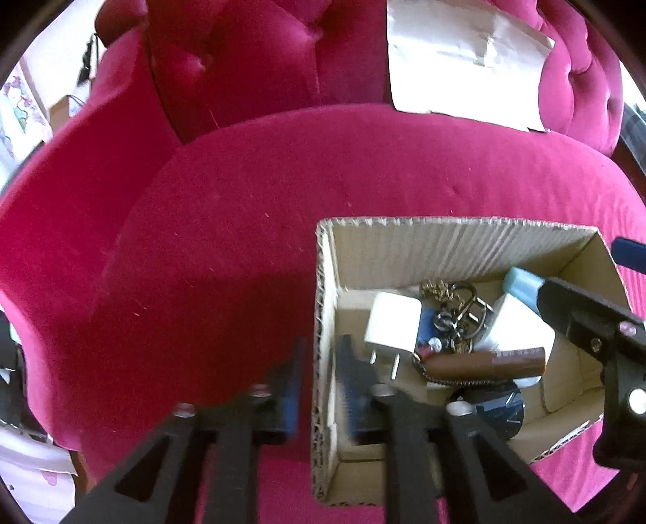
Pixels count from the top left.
What's the depth of pixel <152, 382> in this frame?
18.3 cm
Pixel <310, 171> or the red velvet armchair near <242, 242>: which one is nearer the camera?
the red velvet armchair near <242, 242>
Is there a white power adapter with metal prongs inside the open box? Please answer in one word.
Yes
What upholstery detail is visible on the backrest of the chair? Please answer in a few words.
Button tufting
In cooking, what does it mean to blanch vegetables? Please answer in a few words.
Boil briefly, then cool quickly
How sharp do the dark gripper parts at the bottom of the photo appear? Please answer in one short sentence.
They appear somewhat blurred.
Please report the distance between the lens and pixel <353, 154>.
29.9 cm
